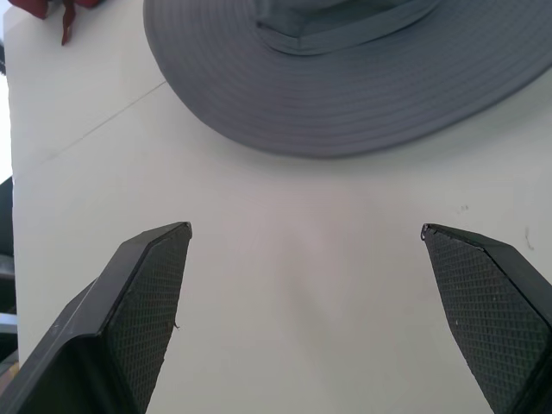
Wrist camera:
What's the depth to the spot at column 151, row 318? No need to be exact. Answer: Roughly 7cm.
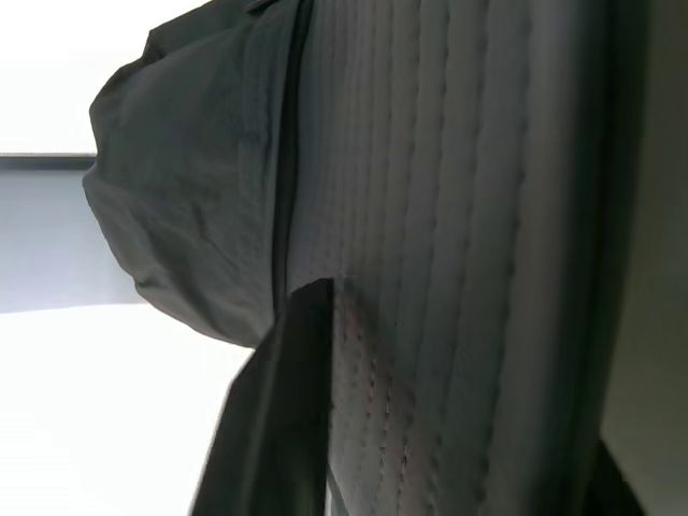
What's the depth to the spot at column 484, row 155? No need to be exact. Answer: Roughly 6cm.
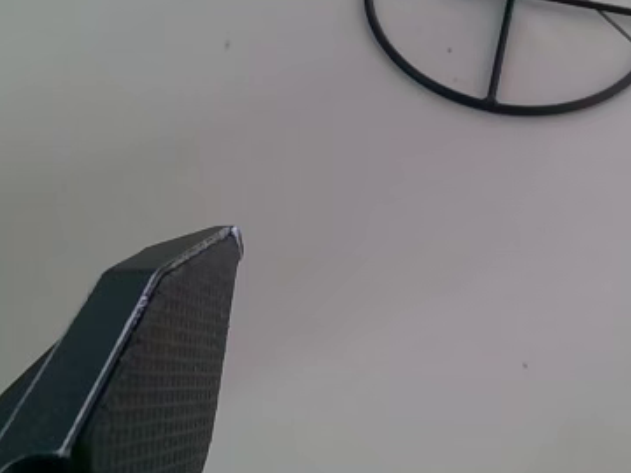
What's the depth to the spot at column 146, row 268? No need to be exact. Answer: Roughly 8cm.
